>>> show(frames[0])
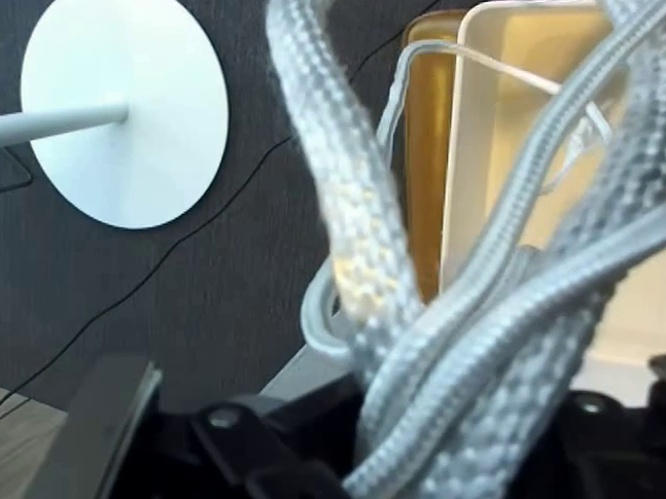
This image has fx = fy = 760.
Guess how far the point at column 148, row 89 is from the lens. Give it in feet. about 6ft
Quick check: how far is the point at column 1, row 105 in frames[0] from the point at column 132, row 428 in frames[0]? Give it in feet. about 7ft
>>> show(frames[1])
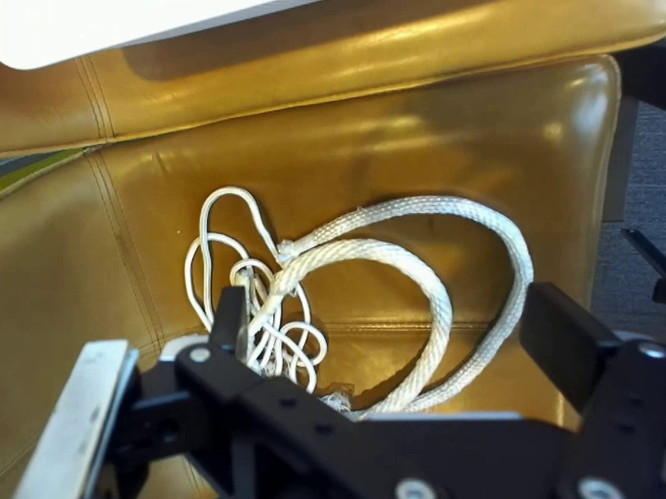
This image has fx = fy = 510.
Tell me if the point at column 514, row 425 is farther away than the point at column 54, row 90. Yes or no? no
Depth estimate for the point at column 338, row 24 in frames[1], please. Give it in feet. about 1ft
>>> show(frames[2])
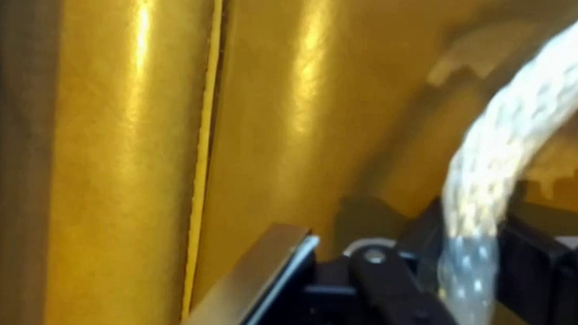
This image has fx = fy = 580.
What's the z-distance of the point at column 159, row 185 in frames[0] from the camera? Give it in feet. about 6ft
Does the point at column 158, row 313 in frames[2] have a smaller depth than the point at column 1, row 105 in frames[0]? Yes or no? yes
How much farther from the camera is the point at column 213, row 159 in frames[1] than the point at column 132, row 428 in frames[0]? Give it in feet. 1ft
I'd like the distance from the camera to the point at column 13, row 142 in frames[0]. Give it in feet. about 5ft
